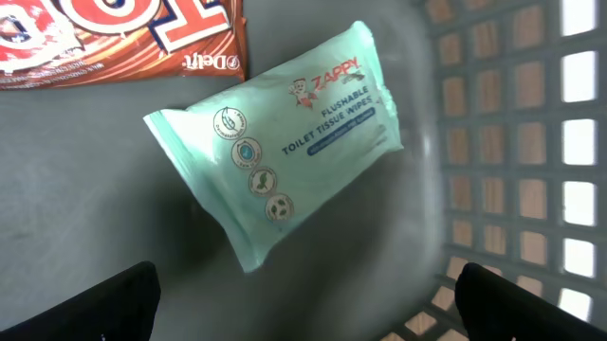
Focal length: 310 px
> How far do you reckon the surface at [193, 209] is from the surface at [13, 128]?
From the surface at [193, 209] to the surface at [13, 128] it is 2.9 inches.
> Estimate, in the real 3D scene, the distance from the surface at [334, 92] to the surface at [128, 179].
The surface at [334, 92] and the surface at [128, 179] sit about 4.2 inches from each other.
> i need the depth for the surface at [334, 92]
Along the camera's viewing axis, the surface at [334, 92] is 6.3 inches out.
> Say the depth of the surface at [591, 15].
The surface at [591, 15] lies at roughly 6.1 inches from the camera.
